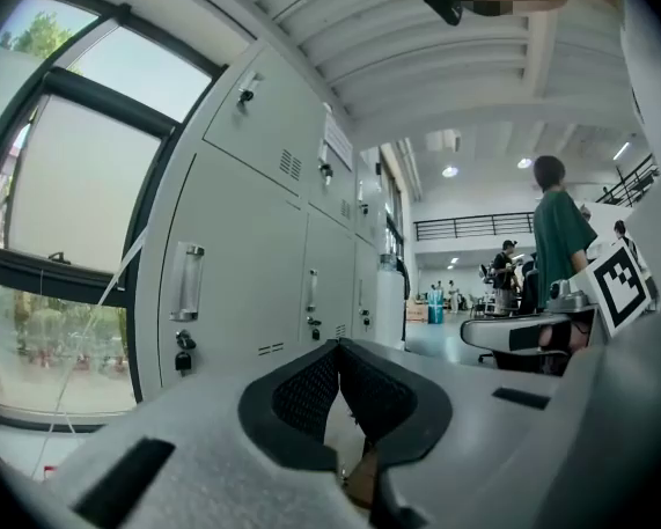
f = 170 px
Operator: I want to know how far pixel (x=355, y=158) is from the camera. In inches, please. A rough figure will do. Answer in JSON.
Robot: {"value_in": 29}
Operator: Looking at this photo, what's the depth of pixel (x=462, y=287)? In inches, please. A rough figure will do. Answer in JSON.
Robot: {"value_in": 190}
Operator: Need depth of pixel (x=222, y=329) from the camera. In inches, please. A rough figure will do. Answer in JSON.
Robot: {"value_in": 10}
